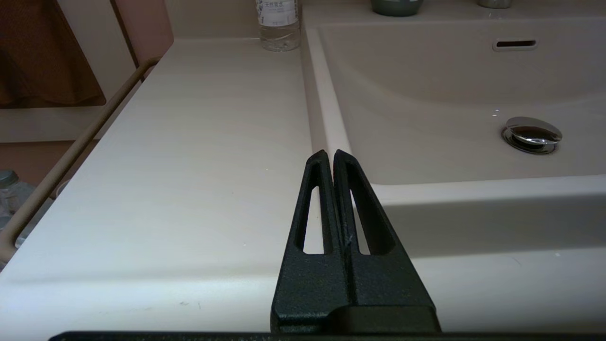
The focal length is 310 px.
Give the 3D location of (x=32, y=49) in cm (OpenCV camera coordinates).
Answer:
(-45.4, -21.2, 50.7)

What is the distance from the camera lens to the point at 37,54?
20.23 inches

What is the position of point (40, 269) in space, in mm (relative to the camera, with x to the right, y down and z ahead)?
(-186, 67, 214)

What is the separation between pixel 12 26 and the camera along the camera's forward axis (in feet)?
1.57

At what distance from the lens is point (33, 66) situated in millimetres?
529

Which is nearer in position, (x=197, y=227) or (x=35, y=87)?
(x=197, y=227)

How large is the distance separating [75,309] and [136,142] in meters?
0.18

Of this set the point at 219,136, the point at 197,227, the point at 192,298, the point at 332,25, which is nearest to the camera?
the point at 192,298

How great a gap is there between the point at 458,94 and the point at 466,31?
90 mm

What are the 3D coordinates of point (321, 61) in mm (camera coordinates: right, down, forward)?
(18, -112, 301)

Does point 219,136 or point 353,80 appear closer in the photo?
point 219,136

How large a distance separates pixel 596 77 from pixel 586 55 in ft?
0.13

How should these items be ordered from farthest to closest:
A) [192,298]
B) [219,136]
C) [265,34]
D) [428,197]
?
1. [265,34]
2. [219,136]
3. [192,298]
4. [428,197]

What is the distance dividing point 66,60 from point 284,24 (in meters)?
0.40

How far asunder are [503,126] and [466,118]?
5.1cm

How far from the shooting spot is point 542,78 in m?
0.46

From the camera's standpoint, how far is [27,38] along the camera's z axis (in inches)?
19.44

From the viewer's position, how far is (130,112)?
0.36m

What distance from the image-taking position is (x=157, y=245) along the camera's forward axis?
229 millimetres

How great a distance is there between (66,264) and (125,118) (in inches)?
7.58

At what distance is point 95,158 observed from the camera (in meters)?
0.30

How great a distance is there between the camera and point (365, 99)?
44.0cm

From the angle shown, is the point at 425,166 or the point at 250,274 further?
the point at 425,166
